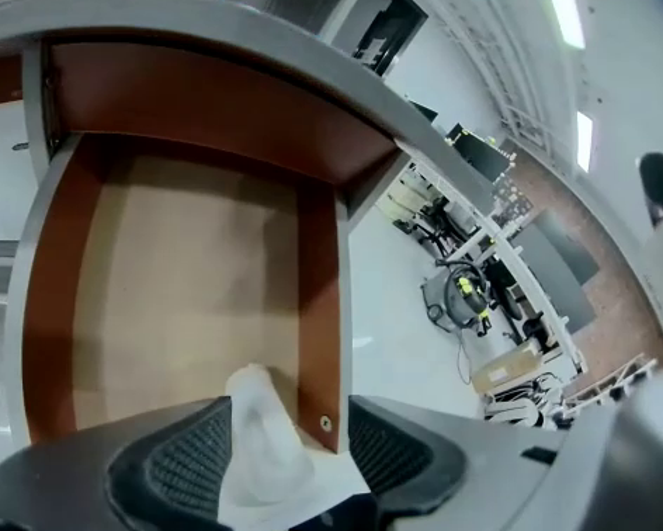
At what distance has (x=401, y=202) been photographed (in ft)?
8.345

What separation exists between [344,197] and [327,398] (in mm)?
157

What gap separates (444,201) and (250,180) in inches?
111.84

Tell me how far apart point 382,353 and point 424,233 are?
235.6 centimetres

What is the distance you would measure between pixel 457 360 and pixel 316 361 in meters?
1.853

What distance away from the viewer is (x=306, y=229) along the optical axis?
188 mm

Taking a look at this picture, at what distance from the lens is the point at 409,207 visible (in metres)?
2.608

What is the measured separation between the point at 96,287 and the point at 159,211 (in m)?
0.074

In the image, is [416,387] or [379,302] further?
[379,302]

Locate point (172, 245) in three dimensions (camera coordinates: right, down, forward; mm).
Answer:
(-117, -18, 131)

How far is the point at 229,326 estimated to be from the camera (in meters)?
0.141

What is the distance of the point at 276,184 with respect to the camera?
198 millimetres

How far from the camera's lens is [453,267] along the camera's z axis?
168.9 centimetres

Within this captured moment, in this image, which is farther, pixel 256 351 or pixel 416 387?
pixel 416 387

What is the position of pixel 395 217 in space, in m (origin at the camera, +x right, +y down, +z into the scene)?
(0.803, -0.610, 2.673)

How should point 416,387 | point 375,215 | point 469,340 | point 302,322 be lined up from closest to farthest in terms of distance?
point 302,322, point 416,387, point 469,340, point 375,215

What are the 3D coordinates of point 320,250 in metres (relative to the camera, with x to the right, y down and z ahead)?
(-0.008, -0.012, 0.171)

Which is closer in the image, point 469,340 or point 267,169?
point 267,169

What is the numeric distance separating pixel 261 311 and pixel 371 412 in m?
0.117

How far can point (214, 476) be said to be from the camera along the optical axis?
0.181 ft

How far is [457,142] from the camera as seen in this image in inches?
77.32

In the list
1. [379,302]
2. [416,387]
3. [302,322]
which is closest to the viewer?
[302,322]

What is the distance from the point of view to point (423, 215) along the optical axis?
3067 mm
